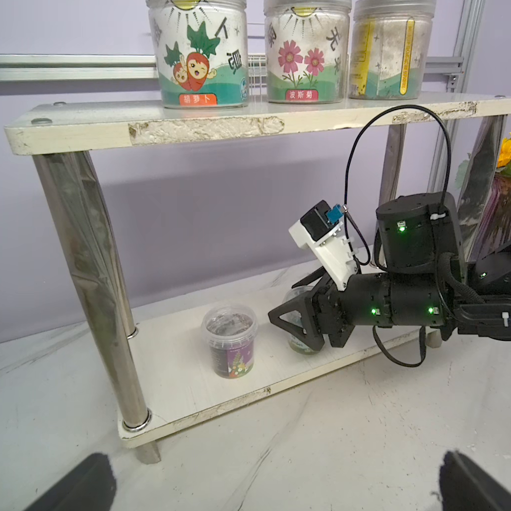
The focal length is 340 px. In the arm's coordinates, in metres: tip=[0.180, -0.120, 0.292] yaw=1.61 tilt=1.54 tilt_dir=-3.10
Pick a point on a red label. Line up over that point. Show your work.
Red label: at (190, 99)
Going straight down, the gripper lands: below the image
Error right in the image ≈ -0.076 m
Error up in the image ≈ 0.259 m
Image right, in the arm's axes = (cos(yaw), sin(yaw)) = (cos(1.61), sin(1.61)) = (-0.039, 0.999)
Image up, in the arm's axes = (-sin(yaw), cos(yaw)) = (-0.999, -0.039)
Move = error right * image right + error up * image up = -0.076 * (-0.039, 0.999) + 0.259 * (-0.999, -0.039) = (-0.256, -0.086) m
Goal = tip + move = (0.180, -0.120) + (-0.256, -0.086) = (-0.076, -0.206) m
Distance to move = sqrt((-0.256)^2 + (-0.086)^2) = 0.270 m
Lined up before the move (within 0.02 m)? 0.270 >= 0.02, so no
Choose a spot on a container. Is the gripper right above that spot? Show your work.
Container: at (197, 21)
Going straight down, the gripper lands: below the image
Error right in the image ≈ -0.064 m
Error up in the image ≈ 0.259 m
Image right, in the arm's axes = (cos(yaw), sin(yaw)) = (cos(1.61), sin(1.61)) = (-0.039, 0.999)
Image up, in the arm's axes = (-sin(yaw), cos(yaw)) = (-0.999, -0.039)
Move = error right * image right + error up * image up = -0.064 * (-0.039, 0.999) + 0.259 * (-0.999, -0.039) = (-0.256, -0.074) m
Goal = tip + move = (0.180, -0.120) + (-0.256, -0.074) = (-0.076, -0.194) m
Distance to move = sqrt((-0.256)^2 + (-0.074)^2) = 0.266 m
Lined up (within 0.02 m)? 0.266 >= 0.02, so no
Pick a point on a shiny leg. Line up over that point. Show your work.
Shiny leg: at (68, 174)
Going straight down, the gripper lands: below the image
Error right in the image ≈ -0.146 m
Error up in the image ≈ 0.176 m
Image right, in the arm's axes = (cos(yaw), sin(yaw)) = (cos(1.61), sin(1.61)) = (-0.039, 0.999)
Image up, in the arm's axes = (-sin(yaw), cos(yaw)) = (-0.999, -0.039)
Move = error right * image right + error up * image up = -0.146 * (-0.039, 0.999) + 0.176 * (-0.999, -0.039) = (-0.170, -0.153) m
Goal = tip + move = (0.180, -0.120) + (-0.170, -0.153) = (0.010, -0.273) m
Distance to move = sqrt((-0.170)^2 + (-0.153)^2) = 0.229 m
Lined up before the move (within 0.02 m)? 0.229 >= 0.02, so no
